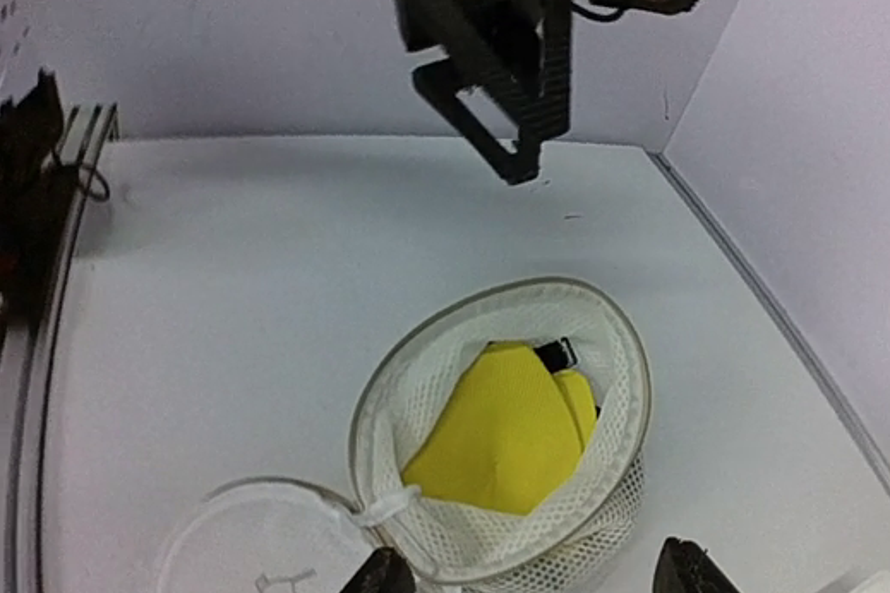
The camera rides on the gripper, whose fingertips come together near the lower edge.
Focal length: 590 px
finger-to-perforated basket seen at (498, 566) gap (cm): 20.6
